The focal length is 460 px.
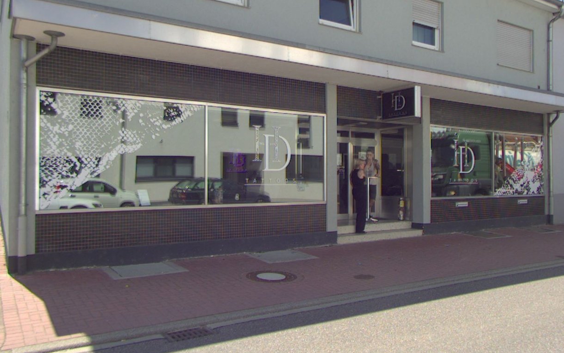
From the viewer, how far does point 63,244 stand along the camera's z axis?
6.95 metres

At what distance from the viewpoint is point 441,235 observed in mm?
11129

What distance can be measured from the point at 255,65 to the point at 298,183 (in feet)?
8.51

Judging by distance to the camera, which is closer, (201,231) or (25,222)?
(25,222)

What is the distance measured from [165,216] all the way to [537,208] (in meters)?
12.3

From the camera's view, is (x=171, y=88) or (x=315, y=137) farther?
(x=315, y=137)

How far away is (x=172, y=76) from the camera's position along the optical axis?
802 cm

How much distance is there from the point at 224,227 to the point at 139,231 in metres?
1.65

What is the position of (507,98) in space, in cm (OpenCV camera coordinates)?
(612, -205, 1267)

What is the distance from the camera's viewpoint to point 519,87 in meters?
12.3

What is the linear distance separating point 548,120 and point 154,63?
13008 mm

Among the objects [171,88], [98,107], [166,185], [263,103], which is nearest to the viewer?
[98,107]

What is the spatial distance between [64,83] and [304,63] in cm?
415

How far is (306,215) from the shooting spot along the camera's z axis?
9.64 metres

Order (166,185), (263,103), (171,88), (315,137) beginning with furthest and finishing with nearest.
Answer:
(166,185), (315,137), (263,103), (171,88)

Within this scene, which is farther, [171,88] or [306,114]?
[306,114]

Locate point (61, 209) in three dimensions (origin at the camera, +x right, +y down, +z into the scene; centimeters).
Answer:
(-343, 50, 695)

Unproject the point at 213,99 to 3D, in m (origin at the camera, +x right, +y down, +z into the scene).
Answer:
(-1.27, -1.36, 8.37)

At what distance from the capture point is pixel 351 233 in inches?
407

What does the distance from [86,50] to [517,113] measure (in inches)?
496

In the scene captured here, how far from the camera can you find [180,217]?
8.12 m

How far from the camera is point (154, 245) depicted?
7.73 meters

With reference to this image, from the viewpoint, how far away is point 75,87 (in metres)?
7.03
